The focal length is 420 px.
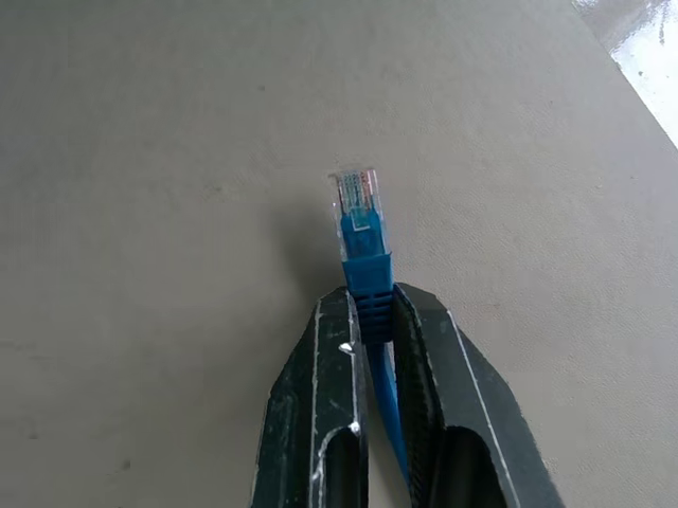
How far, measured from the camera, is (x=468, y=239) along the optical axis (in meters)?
0.115

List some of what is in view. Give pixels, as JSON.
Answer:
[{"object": "blue cable", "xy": [362, 259]}]

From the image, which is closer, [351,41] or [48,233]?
[48,233]

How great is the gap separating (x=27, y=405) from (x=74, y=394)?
10mm

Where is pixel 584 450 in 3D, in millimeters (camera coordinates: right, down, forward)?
(65, 51, 106)

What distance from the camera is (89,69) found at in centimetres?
11.0

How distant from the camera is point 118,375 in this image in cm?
9.5

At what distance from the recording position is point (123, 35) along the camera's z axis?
4.45 inches

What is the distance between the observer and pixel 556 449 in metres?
0.106

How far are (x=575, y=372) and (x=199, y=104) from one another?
0.125 m

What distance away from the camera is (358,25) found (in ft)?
0.406

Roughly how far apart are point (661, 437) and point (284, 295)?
0.107 metres

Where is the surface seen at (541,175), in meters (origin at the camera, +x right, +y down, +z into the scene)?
(0.062, -0.023, 0.123)

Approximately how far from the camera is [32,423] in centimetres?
9.1

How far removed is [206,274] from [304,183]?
3.5 cm

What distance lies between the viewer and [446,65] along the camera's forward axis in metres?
0.125

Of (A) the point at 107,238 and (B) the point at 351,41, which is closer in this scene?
(A) the point at 107,238

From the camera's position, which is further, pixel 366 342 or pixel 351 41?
pixel 351 41
